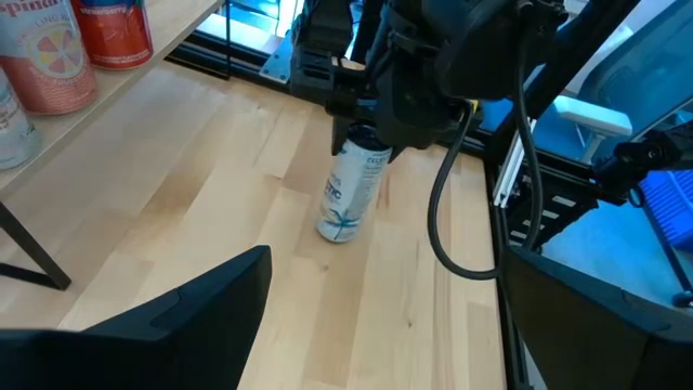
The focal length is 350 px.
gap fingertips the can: 279 mm
